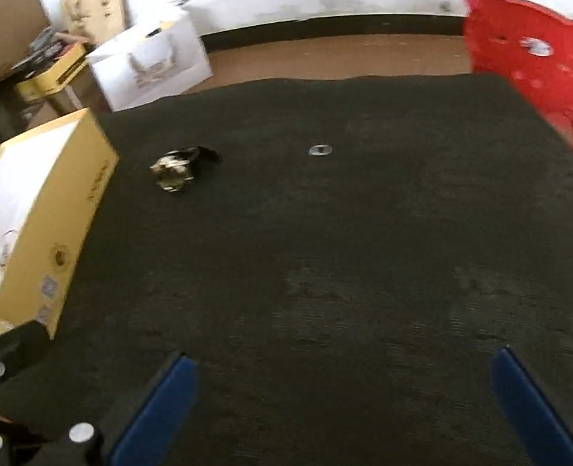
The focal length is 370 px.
How much distance separates the camera from the surface at 372,301? No need to be exact. ~0.33 m
From the camera's point of view, is the surface at 379,147 or the surface at 328,309 farther away? The surface at 379,147
the surface at 443,175 or the surface at 436,25 nearer to camera The surface at 443,175
Find the depth of the surface at 163,192. No need to be exact. ~0.47 m
Where along the depth axis is the surface at 455,327, counting from the camera? No need to be exact. ~0.30 m
